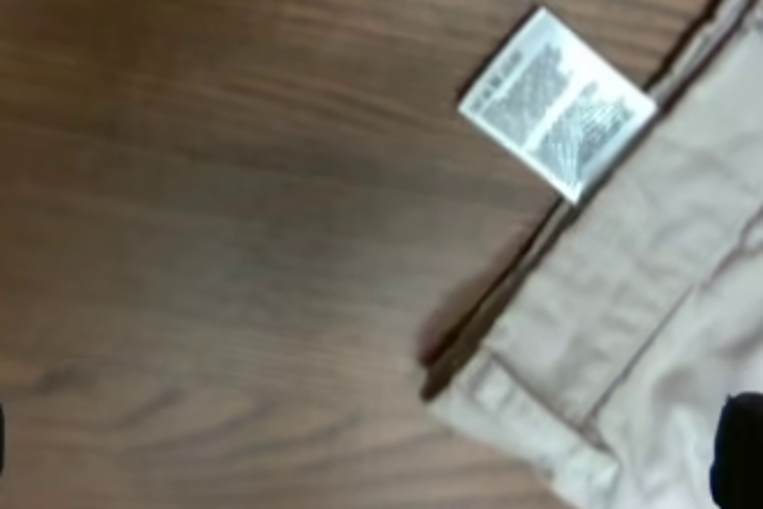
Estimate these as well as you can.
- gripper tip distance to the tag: 5.6 inches
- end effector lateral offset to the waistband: right 3.0 inches
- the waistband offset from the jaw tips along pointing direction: 4.8 inches
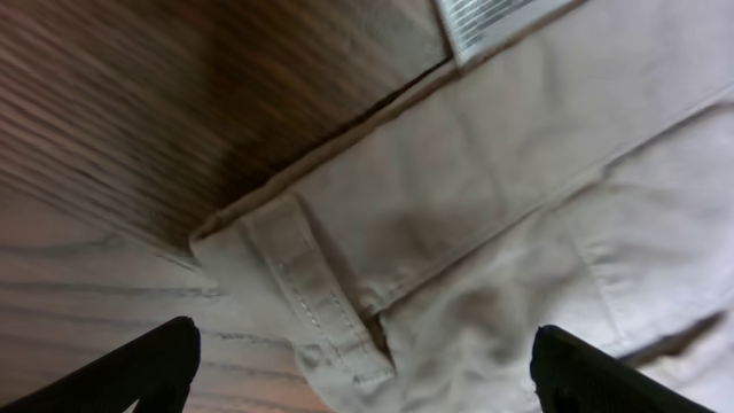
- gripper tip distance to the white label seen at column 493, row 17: 3.4 inches
